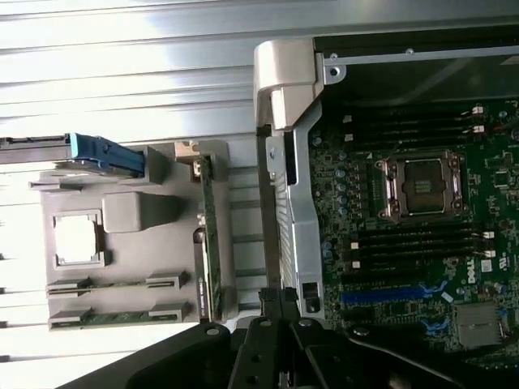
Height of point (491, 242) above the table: 2.6 cm
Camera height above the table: 37.0 cm
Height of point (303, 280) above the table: 16.5 cm
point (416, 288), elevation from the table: 1.6 cm
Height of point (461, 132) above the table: 1.8 cm
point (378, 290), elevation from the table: 1.6 cm
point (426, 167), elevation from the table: 1.7 cm
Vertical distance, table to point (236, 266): 0.0 cm
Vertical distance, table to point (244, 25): 0.0 cm
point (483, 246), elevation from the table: 2.4 cm
